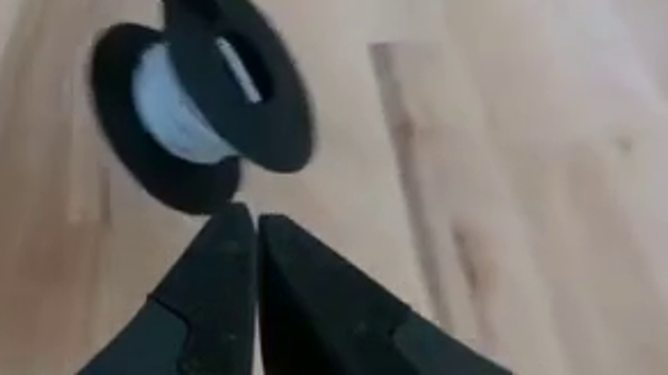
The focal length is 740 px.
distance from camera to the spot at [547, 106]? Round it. 35 cm
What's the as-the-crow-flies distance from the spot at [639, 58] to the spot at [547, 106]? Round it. 6 cm
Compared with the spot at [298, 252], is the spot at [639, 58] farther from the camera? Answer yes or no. Yes
